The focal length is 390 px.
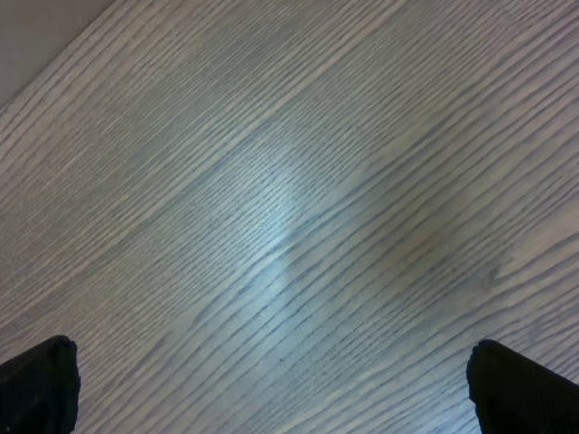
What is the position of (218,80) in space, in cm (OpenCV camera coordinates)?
(-5.9, -11.4, 32.3)

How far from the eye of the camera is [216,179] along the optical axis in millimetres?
324

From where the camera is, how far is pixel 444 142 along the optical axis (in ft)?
0.996

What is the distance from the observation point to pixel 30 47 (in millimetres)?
318

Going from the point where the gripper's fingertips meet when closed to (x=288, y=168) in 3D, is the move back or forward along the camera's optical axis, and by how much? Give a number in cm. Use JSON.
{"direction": "forward", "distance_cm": 22.2}

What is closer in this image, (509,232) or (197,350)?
(509,232)

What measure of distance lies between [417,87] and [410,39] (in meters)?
0.038

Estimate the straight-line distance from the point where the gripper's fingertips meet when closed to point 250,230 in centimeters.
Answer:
22.9

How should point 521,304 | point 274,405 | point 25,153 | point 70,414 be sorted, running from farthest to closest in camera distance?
point 25,153 > point 274,405 > point 521,304 > point 70,414

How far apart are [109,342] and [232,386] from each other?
0.114m

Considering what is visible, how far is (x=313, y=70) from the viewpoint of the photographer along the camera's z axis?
1.031ft

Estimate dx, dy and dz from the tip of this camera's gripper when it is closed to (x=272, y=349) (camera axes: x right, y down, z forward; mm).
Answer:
(-12, 74, 225)

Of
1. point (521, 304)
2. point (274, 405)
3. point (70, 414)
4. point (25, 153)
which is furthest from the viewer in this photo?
point (25, 153)

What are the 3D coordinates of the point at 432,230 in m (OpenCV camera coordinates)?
(0.111, 0.011, 0.306)

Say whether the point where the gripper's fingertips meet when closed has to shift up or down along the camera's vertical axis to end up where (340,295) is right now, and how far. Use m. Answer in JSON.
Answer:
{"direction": "down", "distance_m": 0.029}

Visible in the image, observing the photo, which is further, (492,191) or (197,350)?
(197,350)

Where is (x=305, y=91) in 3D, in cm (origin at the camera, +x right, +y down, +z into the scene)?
(1.3, -10.2, 31.5)

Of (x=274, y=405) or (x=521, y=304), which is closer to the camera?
(x=521, y=304)

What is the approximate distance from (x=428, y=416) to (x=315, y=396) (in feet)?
0.294

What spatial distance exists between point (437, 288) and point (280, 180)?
150mm

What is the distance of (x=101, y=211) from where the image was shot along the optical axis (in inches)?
13.22

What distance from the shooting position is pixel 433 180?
0.305 m

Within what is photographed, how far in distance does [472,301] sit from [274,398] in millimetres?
175

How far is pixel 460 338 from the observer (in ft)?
0.998

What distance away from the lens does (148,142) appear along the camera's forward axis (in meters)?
0.330

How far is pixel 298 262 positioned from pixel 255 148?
0.324ft

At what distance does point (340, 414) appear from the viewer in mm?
315
